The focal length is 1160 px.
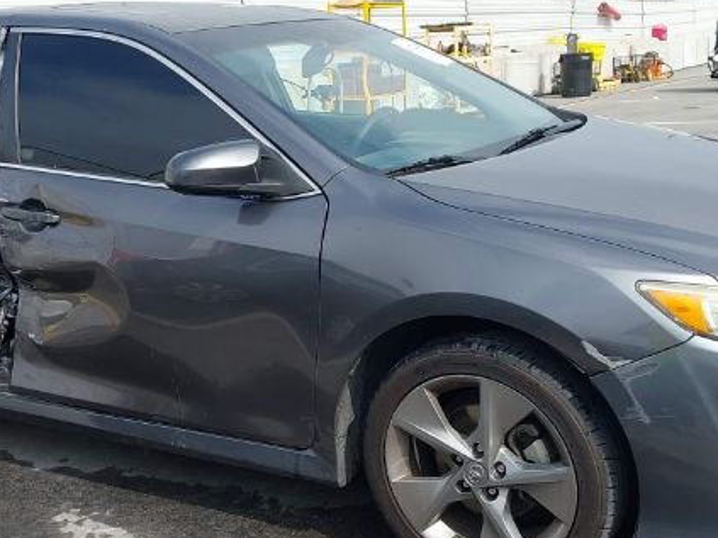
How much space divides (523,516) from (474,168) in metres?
1.00

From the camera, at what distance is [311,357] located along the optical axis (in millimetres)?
3201

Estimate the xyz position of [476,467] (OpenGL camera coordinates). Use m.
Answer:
(0.31, -0.52, -3.04)

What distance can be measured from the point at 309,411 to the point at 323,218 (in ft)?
1.80

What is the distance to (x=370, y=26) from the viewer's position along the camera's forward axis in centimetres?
446

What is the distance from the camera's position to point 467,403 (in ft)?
10.1

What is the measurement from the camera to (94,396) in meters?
3.66

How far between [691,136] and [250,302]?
1908 millimetres

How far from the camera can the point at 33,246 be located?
12.1 ft

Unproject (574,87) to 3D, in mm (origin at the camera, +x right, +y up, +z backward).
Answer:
(3769, 3182, -20349)

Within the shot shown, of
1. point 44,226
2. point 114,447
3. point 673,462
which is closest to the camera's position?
point 673,462

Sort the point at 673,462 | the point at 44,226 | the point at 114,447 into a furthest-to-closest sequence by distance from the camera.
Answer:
the point at 114,447, the point at 44,226, the point at 673,462

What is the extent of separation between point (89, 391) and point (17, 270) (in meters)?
0.47

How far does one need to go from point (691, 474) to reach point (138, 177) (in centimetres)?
182

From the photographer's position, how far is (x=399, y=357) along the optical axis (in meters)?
3.17

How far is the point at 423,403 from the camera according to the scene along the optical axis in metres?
3.07

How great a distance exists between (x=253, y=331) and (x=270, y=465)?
0.41 meters

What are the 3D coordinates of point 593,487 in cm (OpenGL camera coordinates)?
(58, -54, -288)

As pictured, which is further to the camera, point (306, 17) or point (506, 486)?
point (306, 17)

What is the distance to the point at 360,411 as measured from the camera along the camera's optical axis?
323 centimetres

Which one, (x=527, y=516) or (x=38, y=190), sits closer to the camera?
(x=527, y=516)

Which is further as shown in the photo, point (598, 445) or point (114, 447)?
point (114, 447)

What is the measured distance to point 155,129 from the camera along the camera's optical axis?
3571mm
